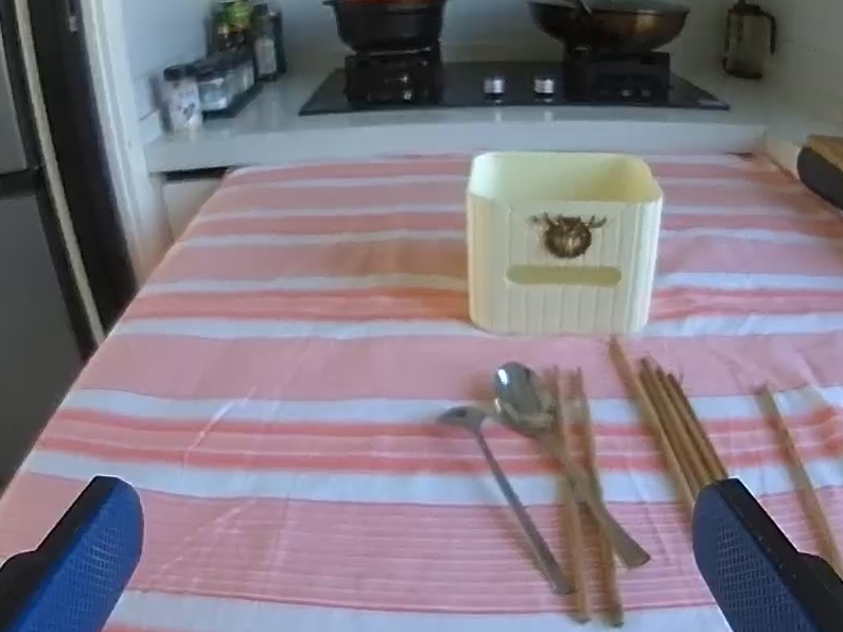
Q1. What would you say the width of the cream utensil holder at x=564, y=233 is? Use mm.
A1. Just about 156 millimeters.

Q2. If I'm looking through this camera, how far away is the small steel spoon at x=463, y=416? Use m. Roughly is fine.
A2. 0.47 meters from the camera.

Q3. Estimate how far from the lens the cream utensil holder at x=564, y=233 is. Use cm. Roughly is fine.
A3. Around 51 centimeters.

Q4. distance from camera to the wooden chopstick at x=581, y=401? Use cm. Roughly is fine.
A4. That's 48 centimeters.

